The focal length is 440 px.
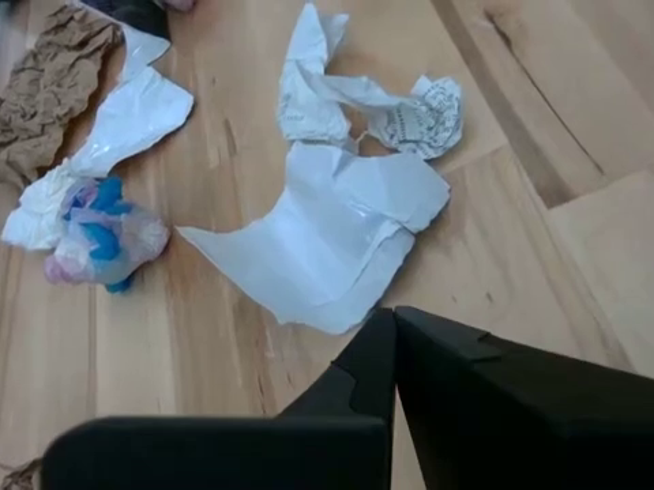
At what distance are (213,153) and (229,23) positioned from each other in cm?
9.0

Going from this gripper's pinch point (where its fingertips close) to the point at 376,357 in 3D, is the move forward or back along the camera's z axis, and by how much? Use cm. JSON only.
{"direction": "back", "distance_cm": 3.1}

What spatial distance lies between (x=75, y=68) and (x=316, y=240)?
257mm

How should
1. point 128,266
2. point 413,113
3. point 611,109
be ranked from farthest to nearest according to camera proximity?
1. point 128,266
2. point 413,113
3. point 611,109

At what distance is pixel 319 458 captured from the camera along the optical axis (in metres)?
0.035

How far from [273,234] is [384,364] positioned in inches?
5.03

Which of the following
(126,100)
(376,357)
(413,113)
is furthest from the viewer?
(126,100)

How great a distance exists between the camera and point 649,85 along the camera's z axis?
146 mm

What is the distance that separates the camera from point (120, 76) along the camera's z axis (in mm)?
313

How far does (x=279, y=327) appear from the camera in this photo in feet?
0.612

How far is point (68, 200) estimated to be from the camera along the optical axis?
0.719ft

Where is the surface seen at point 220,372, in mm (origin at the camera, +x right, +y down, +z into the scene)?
(-46, 55, 194)

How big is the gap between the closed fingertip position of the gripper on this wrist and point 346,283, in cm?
6.5

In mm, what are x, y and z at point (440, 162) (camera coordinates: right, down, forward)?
(46, -33, 175)

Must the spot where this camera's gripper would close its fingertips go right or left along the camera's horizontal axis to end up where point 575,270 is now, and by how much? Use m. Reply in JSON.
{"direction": "right", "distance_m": 0.064}

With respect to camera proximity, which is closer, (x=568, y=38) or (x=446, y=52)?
(x=568, y=38)

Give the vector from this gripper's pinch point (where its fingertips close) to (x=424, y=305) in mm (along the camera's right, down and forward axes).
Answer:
(19, 2, 52)

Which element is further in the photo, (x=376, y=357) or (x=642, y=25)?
(x=642, y=25)

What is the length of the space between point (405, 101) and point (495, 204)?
5.5 centimetres

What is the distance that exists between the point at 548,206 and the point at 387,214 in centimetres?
5.6

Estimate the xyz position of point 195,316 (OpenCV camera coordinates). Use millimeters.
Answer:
(-61, 34, 211)

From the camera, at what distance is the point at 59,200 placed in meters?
0.270

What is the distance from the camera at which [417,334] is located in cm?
8.5

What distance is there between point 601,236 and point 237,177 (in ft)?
0.537

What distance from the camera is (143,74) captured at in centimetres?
28.4

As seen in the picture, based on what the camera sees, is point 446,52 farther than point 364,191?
Yes

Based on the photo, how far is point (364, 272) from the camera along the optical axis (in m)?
0.169
